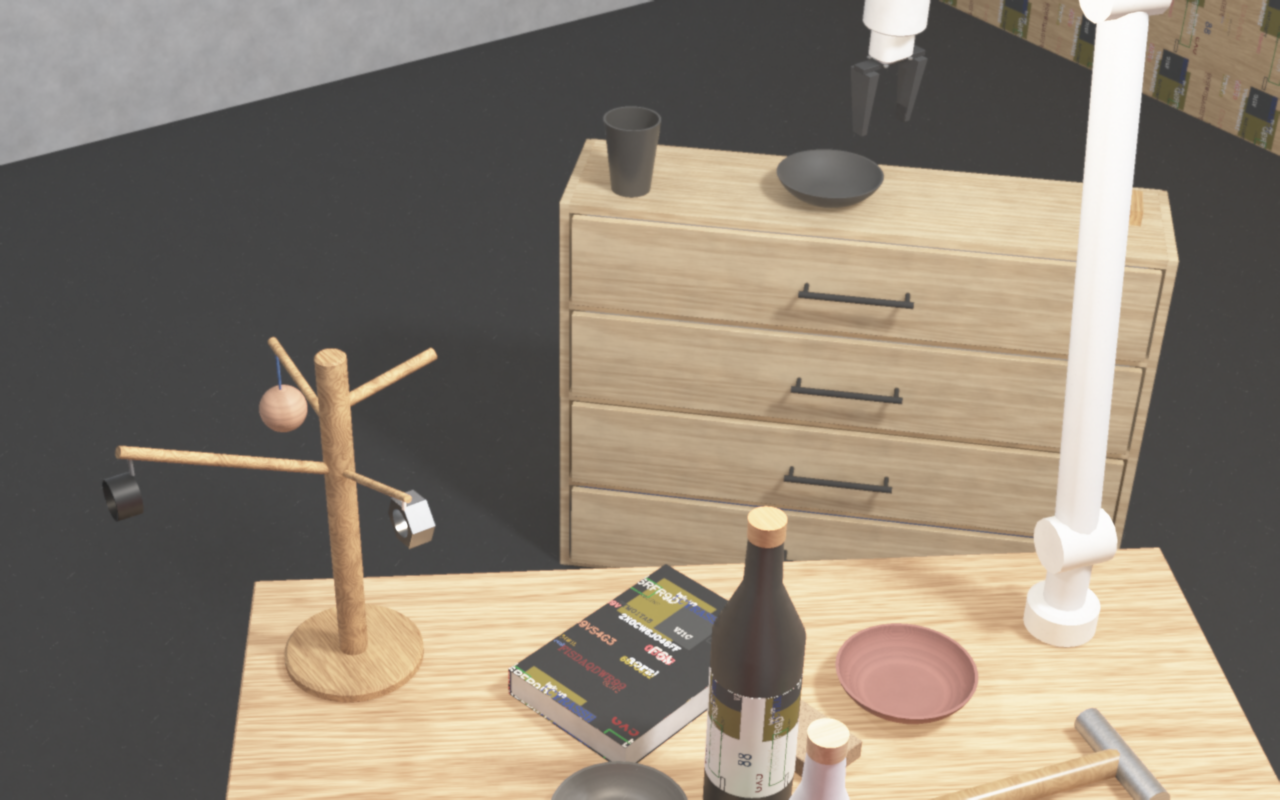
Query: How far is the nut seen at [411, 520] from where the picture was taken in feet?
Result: Estimated at 5.0 feet.
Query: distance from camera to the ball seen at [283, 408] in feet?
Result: Approximately 5.5 feet.
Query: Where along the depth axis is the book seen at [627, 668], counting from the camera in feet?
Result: 5.6 feet.
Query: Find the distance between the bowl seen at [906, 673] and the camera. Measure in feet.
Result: Close to 5.7 feet.
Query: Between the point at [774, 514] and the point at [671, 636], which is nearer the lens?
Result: I'd say the point at [774, 514].
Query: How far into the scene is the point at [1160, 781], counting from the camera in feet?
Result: About 5.4 feet from the camera.
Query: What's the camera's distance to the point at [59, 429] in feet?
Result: Looks like 11.3 feet.
